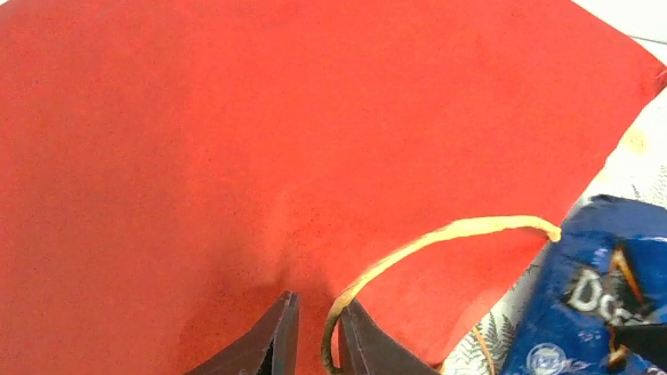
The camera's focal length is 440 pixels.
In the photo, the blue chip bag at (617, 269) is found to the right of the gripper.
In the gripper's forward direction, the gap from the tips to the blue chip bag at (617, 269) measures 5 inches.
